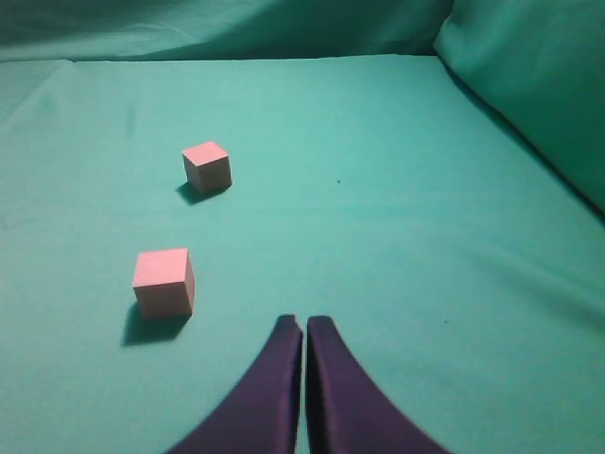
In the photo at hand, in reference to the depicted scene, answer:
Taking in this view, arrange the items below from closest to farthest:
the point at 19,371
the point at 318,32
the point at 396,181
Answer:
the point at 19,371
the point at 396,181
the point at 318,32

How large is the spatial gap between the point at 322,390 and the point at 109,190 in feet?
1.22

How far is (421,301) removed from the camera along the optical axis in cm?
29.6

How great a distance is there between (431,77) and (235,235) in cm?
37.7

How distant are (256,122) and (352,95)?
12.9 centimetres

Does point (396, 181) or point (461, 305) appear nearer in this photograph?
point (461, 305)

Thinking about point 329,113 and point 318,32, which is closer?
point 329,113

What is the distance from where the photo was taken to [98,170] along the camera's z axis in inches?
17.07

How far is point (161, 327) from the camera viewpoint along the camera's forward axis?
284 mm

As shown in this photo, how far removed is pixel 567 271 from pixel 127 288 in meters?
0.29

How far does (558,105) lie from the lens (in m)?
0.41

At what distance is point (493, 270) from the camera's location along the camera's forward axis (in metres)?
0.32

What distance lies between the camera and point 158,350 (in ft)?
0.89

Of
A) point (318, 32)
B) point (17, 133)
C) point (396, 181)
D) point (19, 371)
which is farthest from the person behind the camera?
point (318, 32)

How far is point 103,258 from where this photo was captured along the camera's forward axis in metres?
0.34

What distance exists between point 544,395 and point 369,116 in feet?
1.12

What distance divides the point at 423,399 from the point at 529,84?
331mm

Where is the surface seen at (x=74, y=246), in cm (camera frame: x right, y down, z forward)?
(-17.1, 2.7, 34.7)

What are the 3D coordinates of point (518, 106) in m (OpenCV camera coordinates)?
(0.211, -0.102, 0.461)

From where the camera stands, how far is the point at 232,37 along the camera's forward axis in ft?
2.25

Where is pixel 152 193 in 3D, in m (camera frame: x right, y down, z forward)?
(-0.131, -0.014, 0.401)

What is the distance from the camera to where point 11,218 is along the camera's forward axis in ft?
1.24

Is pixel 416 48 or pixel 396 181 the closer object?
pixel 396 181
